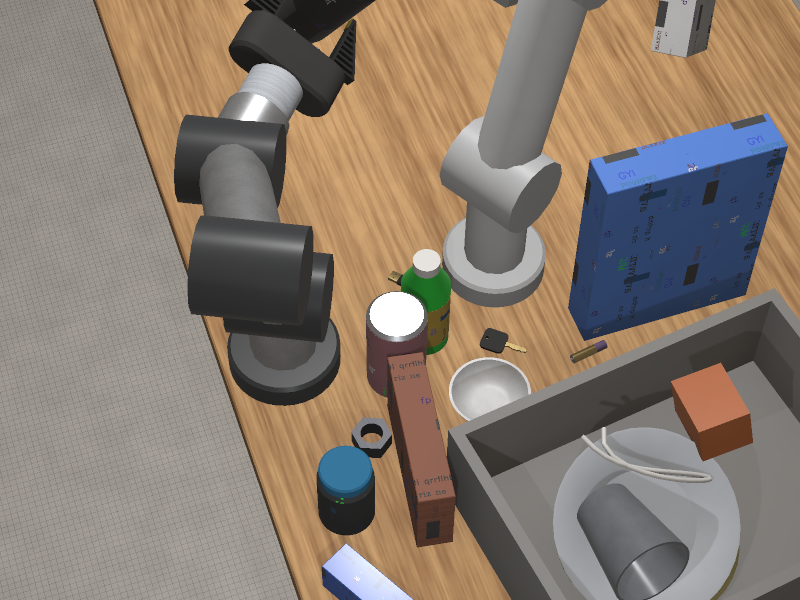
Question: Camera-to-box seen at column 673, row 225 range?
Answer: I'd estimate 1.89 m.

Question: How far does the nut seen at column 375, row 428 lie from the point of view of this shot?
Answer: The nut seen at column 375, row 428 sits about 1.94 m away.

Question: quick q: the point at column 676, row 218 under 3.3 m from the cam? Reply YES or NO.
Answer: YES

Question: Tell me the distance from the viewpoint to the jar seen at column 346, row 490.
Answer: It's 1.80 m away.

